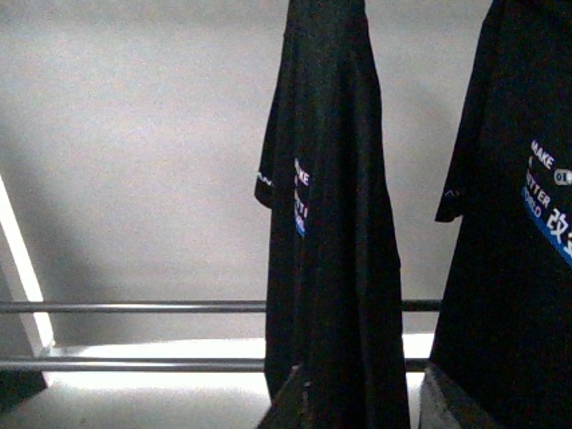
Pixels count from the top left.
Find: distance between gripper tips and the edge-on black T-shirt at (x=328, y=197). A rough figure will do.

0.24 m.

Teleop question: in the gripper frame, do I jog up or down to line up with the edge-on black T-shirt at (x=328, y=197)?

Down.

